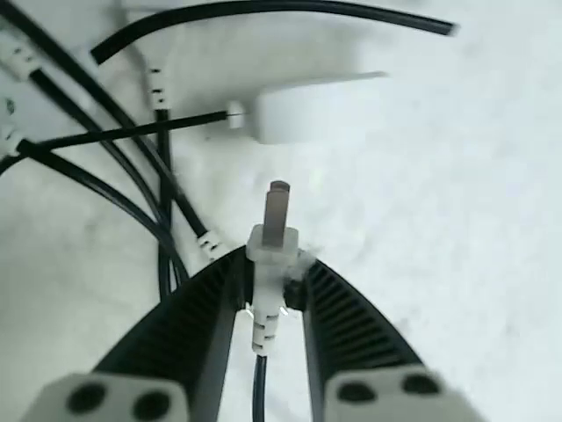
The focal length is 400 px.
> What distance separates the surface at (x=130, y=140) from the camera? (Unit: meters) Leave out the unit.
0.165
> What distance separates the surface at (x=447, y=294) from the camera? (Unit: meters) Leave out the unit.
0.198
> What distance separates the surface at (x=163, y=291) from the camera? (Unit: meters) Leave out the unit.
0.181
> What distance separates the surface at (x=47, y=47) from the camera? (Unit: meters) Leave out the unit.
0.138
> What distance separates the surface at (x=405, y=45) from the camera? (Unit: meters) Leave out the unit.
0.167
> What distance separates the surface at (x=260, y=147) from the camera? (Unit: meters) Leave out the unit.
0.172
